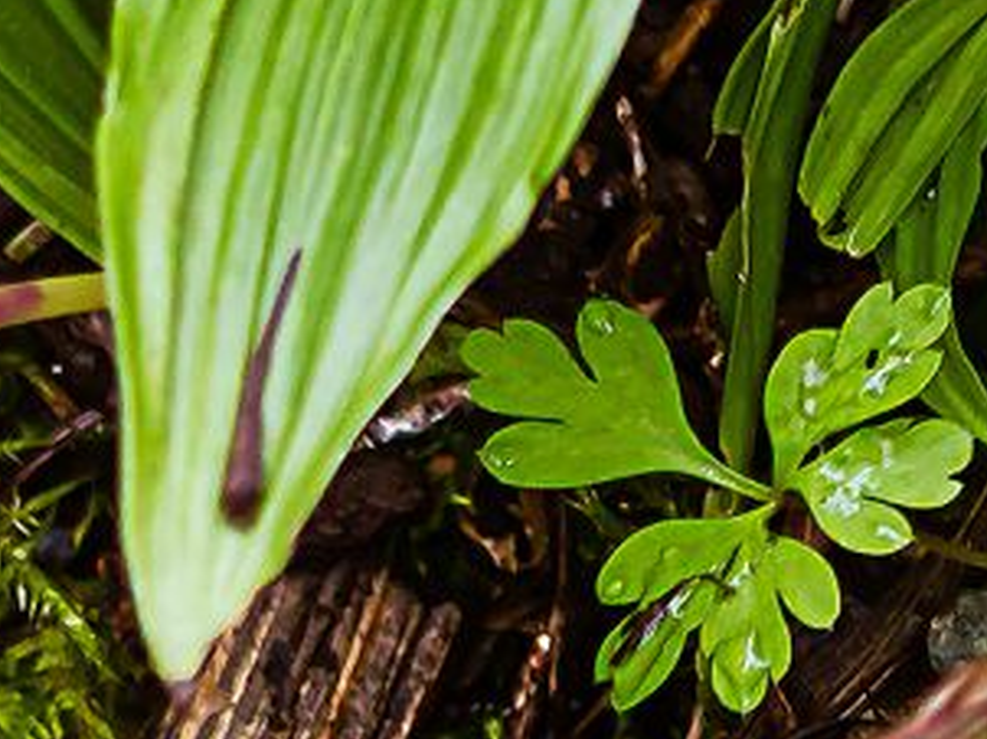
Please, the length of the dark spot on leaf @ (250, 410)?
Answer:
2.1 cm
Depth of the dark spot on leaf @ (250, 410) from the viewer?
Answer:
29.9 cm
